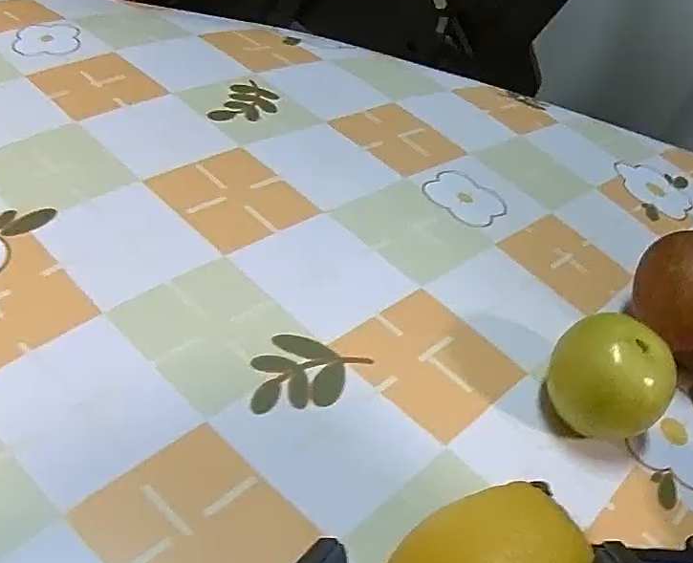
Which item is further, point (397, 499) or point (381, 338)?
point (381, 338)

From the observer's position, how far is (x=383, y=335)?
258mm

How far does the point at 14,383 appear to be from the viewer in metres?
0.20

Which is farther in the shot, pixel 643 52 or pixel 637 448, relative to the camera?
pixel 643 52

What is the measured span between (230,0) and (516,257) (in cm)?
94.1

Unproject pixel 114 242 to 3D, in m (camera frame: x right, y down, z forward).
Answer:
(-0.086, -0.016, 0.256)

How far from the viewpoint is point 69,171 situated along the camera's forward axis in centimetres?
27.8

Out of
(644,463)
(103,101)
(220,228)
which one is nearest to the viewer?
(644,463)

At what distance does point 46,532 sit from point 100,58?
0.846 feet

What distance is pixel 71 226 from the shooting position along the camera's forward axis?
0.26m

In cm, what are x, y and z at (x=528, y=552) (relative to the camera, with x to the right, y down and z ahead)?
(3.6, 5.5, 13.5)

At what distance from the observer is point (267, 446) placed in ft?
0.69

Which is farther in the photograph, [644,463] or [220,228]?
[220,228]

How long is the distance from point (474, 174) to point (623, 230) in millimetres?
86

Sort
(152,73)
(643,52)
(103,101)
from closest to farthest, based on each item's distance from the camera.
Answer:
(103,101)
(152,73)
(643,52)

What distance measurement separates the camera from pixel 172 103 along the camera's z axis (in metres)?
0.33

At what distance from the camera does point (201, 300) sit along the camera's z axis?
0.25 metres

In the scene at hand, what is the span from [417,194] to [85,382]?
17.7 cm

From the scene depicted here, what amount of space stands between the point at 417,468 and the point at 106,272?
0.13 metres

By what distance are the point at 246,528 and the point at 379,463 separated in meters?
0.05

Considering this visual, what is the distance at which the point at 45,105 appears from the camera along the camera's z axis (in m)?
0.31

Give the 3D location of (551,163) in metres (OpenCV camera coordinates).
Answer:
(0.113, -0.068, 0.390)

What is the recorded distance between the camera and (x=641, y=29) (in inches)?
44.64
